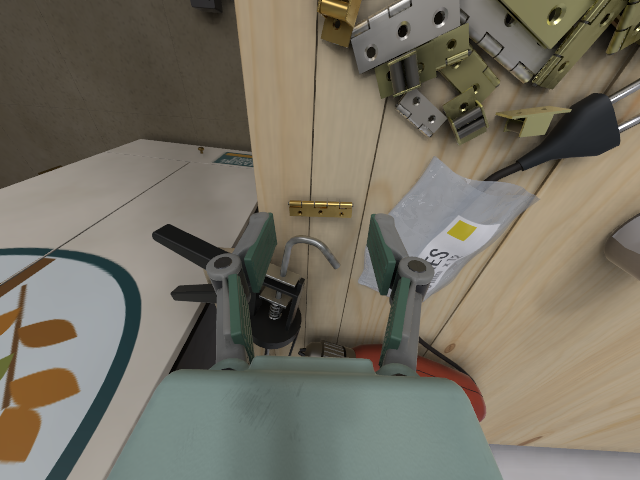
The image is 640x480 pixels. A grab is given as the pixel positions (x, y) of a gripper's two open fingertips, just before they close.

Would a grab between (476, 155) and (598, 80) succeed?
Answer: No

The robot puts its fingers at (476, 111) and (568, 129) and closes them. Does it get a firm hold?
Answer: No

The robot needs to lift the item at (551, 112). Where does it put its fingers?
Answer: [[511, 150], [535, 86]]

